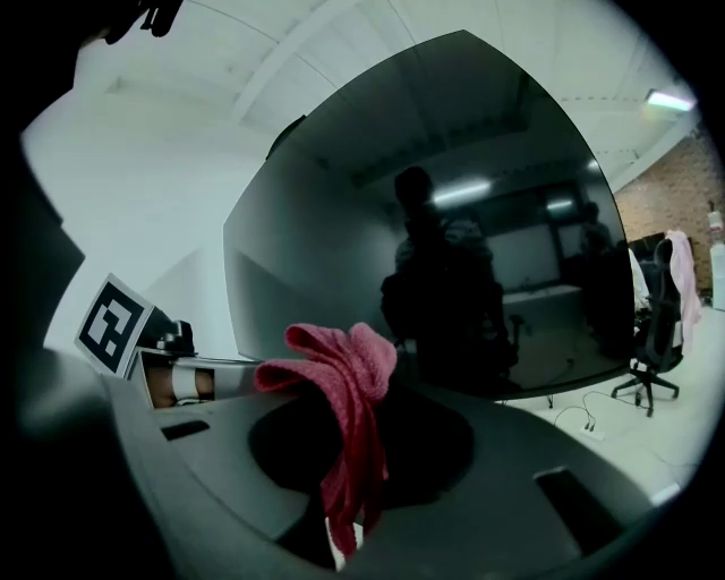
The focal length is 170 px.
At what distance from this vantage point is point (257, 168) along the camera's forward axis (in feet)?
3.537

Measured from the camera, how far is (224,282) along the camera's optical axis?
85.8 centimetres

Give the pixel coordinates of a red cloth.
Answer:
(346, 375)

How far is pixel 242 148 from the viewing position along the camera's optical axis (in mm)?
960

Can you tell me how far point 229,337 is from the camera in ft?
2.735

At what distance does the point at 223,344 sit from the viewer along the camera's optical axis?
31.31 inches

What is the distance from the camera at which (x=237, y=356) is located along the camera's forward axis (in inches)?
33.31

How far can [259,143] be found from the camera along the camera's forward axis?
1083mm

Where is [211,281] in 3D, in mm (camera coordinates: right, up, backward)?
(-873, 38, -790)

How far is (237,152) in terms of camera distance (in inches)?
36.33

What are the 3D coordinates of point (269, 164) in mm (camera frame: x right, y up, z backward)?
(-334, 436, -482)
